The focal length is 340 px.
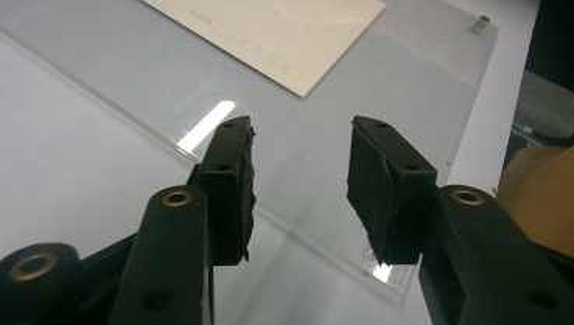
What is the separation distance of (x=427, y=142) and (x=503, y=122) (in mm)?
66

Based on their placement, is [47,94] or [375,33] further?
[375,33]

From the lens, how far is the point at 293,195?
15.7cm

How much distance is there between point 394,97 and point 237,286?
148 millimetres

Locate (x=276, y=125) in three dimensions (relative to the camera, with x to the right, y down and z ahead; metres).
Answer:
(-0.006, -0.020, 0.179)

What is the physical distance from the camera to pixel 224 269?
0.435 feet

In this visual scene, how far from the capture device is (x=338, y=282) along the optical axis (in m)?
0.14

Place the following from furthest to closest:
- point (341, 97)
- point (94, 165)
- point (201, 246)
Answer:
point (341, 97)
point (94, 165)
point (201, 246)

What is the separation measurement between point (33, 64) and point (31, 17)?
38 mm

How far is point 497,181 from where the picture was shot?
0.624ft

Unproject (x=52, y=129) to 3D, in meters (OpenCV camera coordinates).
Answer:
(-0.107, -0.015, 0.150)

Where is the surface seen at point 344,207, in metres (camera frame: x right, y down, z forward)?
(0.027, 0.021, 0.160)

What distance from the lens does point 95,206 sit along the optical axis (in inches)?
5.33

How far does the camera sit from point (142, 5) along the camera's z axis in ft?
0.69

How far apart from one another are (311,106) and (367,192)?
4.09 inches

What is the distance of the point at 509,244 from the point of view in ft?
0.20

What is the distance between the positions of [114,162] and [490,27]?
30.9 centimetres

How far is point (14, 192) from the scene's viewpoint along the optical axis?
132 mm

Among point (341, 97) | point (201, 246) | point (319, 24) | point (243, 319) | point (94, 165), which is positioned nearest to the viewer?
point (201, 246)

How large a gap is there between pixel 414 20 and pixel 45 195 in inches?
10.63

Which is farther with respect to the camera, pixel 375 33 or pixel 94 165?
pixel 375 33

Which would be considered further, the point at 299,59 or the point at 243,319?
the point at 299,59

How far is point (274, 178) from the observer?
0.16 meters
